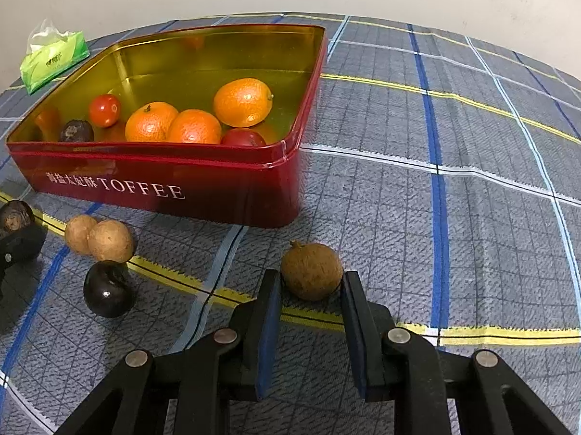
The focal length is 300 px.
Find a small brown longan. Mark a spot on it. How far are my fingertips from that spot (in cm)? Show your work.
Where the fingertips would meet: pixel (313, 285), depth ≈ 12.9 cm
Small brown longan: pixel (312, 270), depth ≈ 11.2 cm
Ahead = object depth − fingertip depth = 11.2 − 12.9 = -1.7 cm
Right of the fingertips ≈ 0.0 cm
Down from the fingertips ≈ -1.1 cm
Straight-line distance = √(ahead² + right² + down²) = √((-1.7)² + 0.0² + (-1.1)²) = 2.0 cm
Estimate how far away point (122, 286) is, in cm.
10.9
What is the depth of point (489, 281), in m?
0.13
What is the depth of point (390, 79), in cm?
26.2
